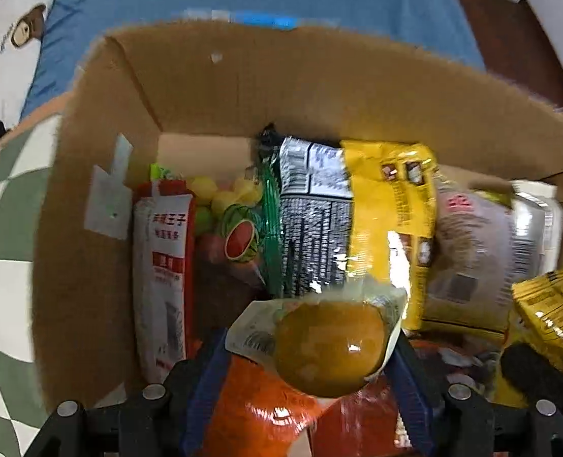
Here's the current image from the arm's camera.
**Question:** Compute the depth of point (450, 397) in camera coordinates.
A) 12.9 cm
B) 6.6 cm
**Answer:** B) 6.6 cm

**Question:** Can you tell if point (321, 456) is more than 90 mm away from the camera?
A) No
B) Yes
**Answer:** B) Yes

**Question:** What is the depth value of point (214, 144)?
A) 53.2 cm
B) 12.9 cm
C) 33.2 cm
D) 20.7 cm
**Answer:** D) 20.7 cm

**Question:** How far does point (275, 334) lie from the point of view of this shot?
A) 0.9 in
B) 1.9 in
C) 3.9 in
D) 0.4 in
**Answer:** C) 3.9 in

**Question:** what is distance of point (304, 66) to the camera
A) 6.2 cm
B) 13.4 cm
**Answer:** B) 13.4 cm

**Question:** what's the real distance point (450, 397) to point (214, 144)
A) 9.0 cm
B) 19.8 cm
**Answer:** B) 19.8 cm

